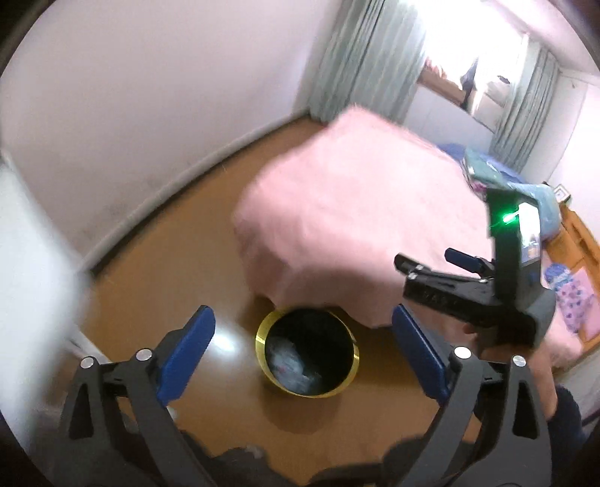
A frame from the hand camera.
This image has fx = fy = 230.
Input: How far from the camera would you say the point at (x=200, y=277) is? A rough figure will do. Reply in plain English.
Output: Along the camera's viewing axis, the point at (x=200, y=277) is 82 centimetres out.
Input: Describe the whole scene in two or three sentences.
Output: The photo shows a bedroom with a shiny brown floor, pale walls and a bed covered in pink beneath a bright, curtained window. A black container with a yellow rim sits on the floor near the foot of the bed. In the foreground are the two fingers of a gripper, and on the right a hand holds another black device with a green light.
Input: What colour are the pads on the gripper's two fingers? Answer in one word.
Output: Blue
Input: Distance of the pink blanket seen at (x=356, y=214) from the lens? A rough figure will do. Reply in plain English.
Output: From the viewpoint of this photo, the pink blanket seen at (x=356, y=214) is 62 centimetres away.
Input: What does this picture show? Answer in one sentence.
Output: A wide-angle view of a bedroom, with a gripper in the foreground, a bed and a round dark container on the floor.
